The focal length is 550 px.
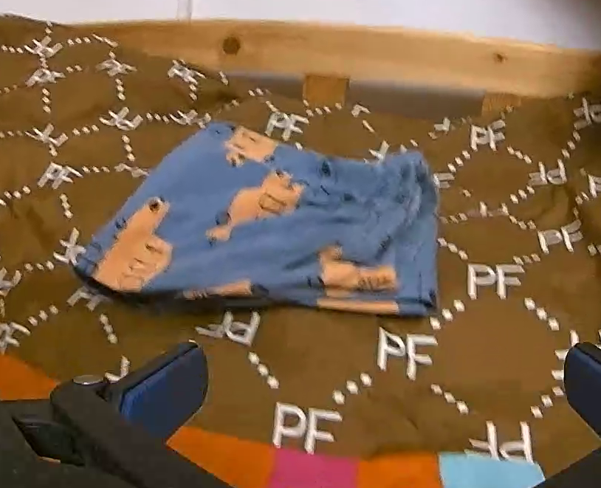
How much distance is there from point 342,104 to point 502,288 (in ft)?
1.089

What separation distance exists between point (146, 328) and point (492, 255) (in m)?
0.219

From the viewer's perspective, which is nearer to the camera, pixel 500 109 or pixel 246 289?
pixel 246 289

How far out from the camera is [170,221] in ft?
1.210

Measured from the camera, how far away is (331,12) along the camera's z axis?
60.7 centimetres

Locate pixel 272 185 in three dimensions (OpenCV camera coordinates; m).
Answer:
(-0.020, -0.041, 0.390)

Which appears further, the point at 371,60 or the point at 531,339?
the point at 371,60

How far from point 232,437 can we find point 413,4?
19.96 inches

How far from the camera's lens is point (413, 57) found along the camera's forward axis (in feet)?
1.772

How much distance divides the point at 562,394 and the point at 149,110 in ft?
1.453

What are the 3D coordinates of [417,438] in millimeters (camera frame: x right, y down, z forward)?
(57, 100, 265)

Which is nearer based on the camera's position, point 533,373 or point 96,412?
point 96,412

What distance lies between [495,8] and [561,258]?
1.184 ft

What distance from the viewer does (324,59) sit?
22.26 inches

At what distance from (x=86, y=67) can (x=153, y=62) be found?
7.5 centimetres

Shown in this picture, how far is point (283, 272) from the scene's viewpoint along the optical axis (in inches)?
12.34

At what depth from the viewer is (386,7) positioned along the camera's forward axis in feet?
1.927

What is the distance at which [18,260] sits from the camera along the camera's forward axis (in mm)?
401

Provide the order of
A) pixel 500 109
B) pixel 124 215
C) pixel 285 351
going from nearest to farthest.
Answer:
pixel 285 351
pixel 124 215
pixel 500 109

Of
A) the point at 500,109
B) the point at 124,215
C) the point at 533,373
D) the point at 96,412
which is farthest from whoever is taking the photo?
the point at 500,109

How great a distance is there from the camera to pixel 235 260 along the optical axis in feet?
1.076

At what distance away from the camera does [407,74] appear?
54.8 cm

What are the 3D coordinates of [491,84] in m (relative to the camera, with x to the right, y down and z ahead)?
(0.193, -0.164, 0.526)
